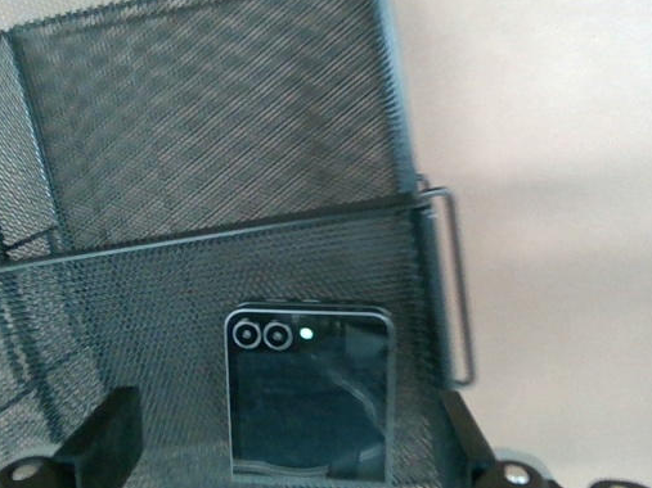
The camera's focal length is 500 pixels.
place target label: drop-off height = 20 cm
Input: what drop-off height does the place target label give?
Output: The label gives a drop-off height of 20 cm.
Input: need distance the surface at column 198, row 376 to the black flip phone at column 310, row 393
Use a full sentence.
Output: The black flip phone at column 310, row 393 lies at a distance from the surface at column 198, row 376 of about 60 millimetres.
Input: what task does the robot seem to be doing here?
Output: Picking or placing a phone
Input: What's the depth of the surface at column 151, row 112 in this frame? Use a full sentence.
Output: The camera is separated from the surface at column 151, row 112 by 333 millimetres.
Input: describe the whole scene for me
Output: A black wire mesh basket with a divider and a side handle sits on a plain pale surface. A dark, glossy phone with two camera lenses and a lit flash is in the lower part of the view, against the mesh. Black gripper fingers show at the bottom left and bottom right.
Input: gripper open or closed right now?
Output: Open
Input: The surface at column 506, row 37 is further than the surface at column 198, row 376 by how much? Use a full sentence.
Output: The extra depth of the surface at column 506, row 37 over the surface at column 198, row 376 is 67 millimetres.
